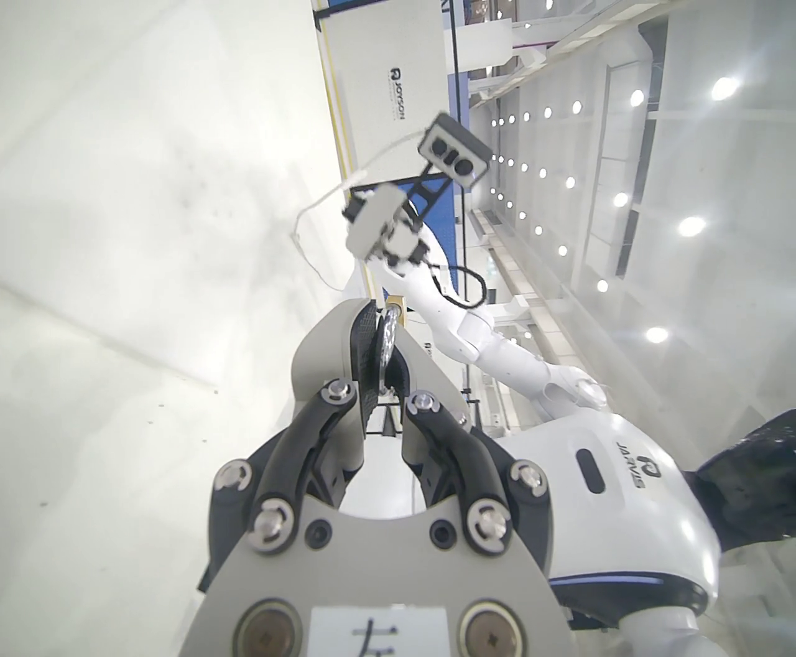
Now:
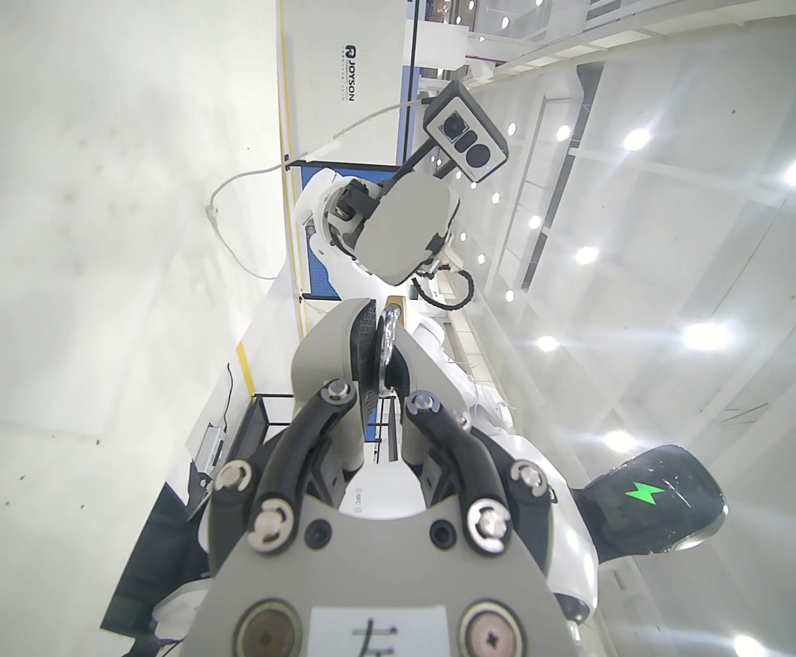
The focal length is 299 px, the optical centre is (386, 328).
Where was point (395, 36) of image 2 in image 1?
[436, 47]
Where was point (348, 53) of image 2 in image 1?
[393, 76]
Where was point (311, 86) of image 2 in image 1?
[364, 115]
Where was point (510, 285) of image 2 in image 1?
[601, 274]
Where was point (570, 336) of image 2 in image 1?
[685, 322]
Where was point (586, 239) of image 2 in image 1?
[686, 209]
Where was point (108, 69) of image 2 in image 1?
[199, 113]
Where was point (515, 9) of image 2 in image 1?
out of view
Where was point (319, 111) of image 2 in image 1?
[374, 137]
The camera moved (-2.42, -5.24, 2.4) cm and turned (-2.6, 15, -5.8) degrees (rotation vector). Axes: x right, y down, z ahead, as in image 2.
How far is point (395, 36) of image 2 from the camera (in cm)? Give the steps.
In image 1: (436, 47)
Lens distortion: too large to triangulate
Depth by eye ≈ 215.9 cm
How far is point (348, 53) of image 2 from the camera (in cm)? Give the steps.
In image 1: (393, 76)
Lens distortion: too large to triangulate
Depth by eye ≈ 223.1 cm
